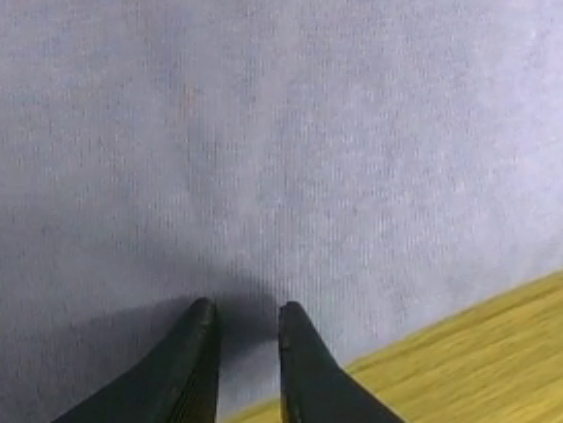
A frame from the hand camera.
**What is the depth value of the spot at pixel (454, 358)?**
around 7.6in

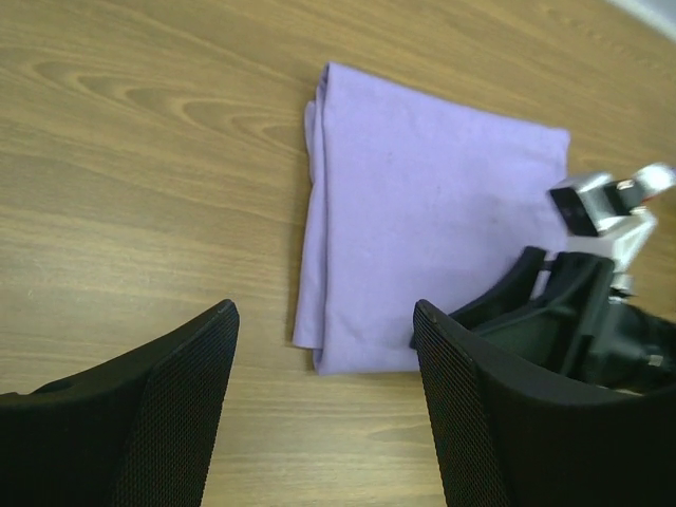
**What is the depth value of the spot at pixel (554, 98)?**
around 17.4in

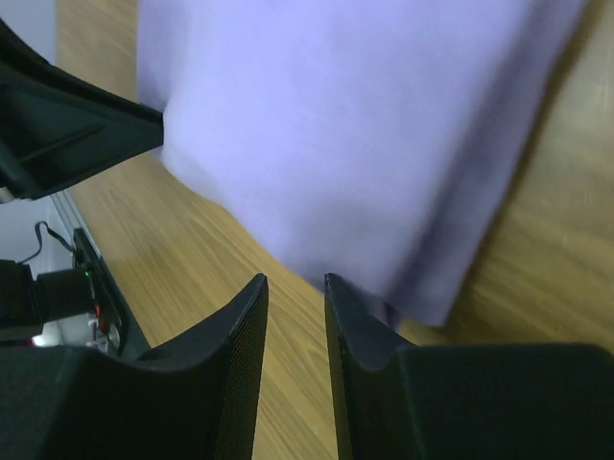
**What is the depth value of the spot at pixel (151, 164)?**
around 13.0in

